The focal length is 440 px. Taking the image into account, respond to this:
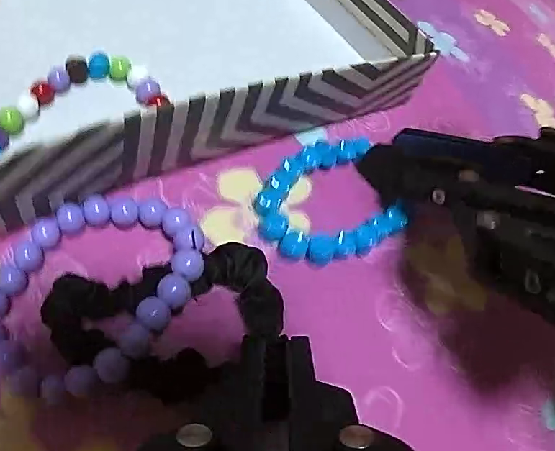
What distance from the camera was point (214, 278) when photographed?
13.4cm

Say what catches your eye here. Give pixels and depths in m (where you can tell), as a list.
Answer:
- black scrunchie (206, 301): 0.134 m
- purple bead bracelet (91, 285)
- striped tray (278, 98): 0.145 m
- multicoloured bead bracelet (76, 91)
- blue bead bracelet (321, 199)

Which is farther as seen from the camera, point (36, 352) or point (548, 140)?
point (548, 140)

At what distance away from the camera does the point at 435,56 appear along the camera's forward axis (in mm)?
182

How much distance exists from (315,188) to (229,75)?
66 millimetres

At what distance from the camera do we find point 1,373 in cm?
10.3

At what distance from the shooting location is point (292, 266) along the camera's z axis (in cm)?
14.9

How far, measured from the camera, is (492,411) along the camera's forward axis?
141mm

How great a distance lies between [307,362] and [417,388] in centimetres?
5.5

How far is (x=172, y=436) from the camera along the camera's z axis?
0.075 metres

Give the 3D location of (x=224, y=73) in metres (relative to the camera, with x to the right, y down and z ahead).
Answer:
(-0.023, -0.067, 0.187)

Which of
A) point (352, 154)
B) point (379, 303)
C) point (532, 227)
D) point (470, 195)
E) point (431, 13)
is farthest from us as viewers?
point (431, 13)

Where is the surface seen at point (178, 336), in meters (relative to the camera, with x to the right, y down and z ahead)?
(-0.029, 0.033, 0.126)

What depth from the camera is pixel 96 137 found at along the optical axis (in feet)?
0.363

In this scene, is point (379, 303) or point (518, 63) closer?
point (379, 303)

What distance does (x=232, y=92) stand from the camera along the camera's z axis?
0.422 feet

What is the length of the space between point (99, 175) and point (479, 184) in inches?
4.65

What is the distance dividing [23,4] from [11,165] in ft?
0.454
